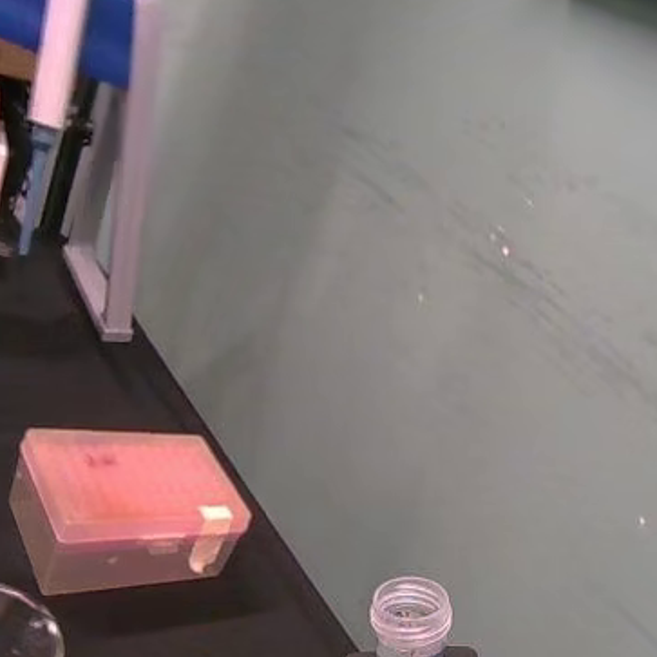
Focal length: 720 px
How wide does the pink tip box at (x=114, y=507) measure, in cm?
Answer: Probably around 12.6 centimetres.
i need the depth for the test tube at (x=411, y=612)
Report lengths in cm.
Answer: 14.9 centimetres or so.
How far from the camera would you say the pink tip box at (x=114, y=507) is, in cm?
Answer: 38.6 centimetres or so.
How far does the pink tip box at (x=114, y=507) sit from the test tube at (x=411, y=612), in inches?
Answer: roughly 11.0 inches
